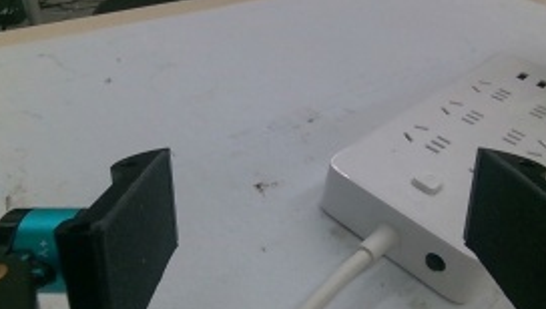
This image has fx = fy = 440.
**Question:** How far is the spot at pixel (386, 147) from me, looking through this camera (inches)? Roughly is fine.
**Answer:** 9

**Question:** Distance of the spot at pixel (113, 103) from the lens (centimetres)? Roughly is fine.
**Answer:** 30

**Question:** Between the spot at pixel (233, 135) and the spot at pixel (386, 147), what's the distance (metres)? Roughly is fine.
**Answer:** 0.10

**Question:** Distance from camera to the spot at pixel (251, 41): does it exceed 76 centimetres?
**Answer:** no

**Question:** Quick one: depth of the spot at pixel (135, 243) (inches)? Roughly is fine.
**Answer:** 3

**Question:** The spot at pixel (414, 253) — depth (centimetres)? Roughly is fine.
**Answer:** 19

